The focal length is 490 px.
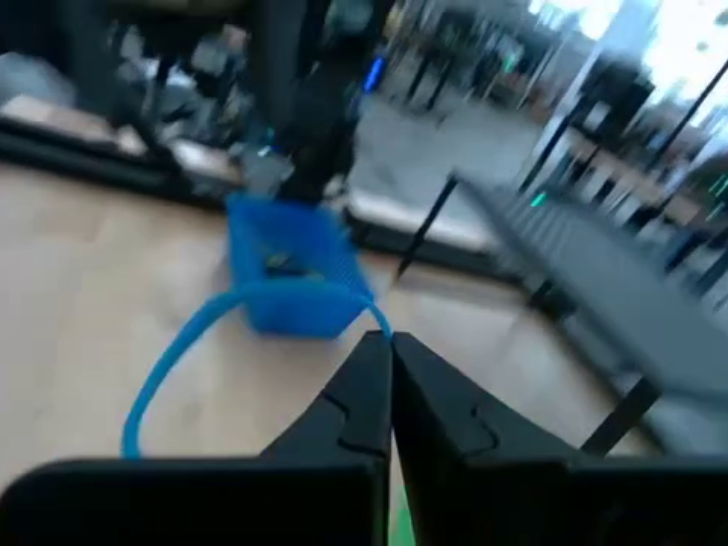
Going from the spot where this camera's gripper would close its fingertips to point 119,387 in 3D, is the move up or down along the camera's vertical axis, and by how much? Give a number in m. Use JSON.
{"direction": "down", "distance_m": 0.058}

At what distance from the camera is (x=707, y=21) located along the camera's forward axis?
352.4cm

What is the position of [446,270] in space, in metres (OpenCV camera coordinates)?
(0.117, -0.003, 0.708)

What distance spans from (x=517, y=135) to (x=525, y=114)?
0.193 meters

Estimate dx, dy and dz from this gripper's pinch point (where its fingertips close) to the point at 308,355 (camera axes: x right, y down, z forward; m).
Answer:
(-0.055, 0.054, 0.322)

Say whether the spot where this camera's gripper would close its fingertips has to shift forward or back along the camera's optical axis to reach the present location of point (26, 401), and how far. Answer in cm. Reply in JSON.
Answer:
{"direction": "forward", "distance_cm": 17.6}

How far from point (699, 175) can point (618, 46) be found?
1.401 meters

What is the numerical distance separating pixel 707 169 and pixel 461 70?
2.355 meters

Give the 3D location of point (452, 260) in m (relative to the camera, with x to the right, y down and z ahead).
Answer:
(0.126, -0.018, 0.710)

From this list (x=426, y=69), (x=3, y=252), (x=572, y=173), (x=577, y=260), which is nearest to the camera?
(x=3, y=252)

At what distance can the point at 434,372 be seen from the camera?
8.4 cm

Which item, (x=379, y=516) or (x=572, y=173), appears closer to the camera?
(x=379, y=516)

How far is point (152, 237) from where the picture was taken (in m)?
0.477

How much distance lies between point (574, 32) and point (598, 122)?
3.209ft

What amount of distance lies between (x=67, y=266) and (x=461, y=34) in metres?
4.988

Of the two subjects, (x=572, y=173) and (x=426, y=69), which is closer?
(x=572, y=173)

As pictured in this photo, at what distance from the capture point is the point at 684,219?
301.7 centimetres

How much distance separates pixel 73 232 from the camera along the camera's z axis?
0.432 meters

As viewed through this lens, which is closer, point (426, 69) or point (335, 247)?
point (335, 247)

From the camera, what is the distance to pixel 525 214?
0.514 meters

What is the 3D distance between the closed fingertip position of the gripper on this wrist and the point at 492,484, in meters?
0.057

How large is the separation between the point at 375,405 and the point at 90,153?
22.32 inches

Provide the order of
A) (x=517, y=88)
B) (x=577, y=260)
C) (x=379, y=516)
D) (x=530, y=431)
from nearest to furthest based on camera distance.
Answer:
1. (x=379, y=516)
2. (x=530, y=431)
3. (x=577, y=260)
4. (x=517, y=88)

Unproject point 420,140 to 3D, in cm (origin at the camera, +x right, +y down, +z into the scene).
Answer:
(55.7, -131.0, 489.0)

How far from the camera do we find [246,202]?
50.0cm

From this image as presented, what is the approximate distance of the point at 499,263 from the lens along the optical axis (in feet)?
2.548

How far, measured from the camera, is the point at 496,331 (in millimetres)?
622
